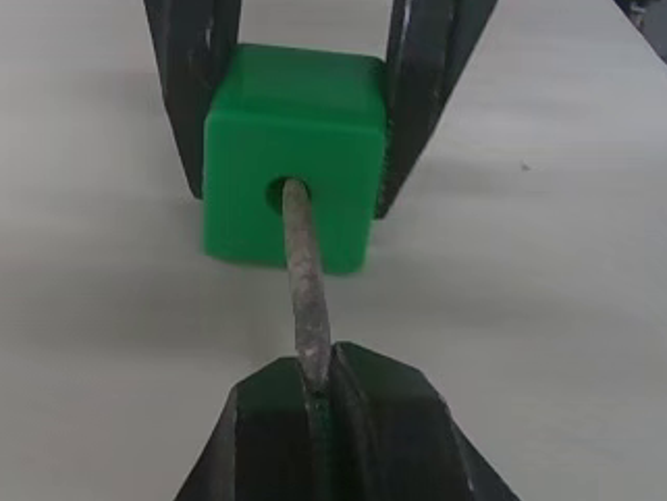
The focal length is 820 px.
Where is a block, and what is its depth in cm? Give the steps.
Location: (298, 113)
Edges: (204, 147), (381, 169)
Apparent size = √((381 − 204)² + (169 − 147)²) = 178 px
True size ≈ 2.8 cm
Distance from the camera = focal length × true size / apparent size = 820 × 2.8 / 178 = 12.9 cm
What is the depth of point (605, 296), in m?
0.144
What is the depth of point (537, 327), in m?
0.136
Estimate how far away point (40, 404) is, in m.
0.117
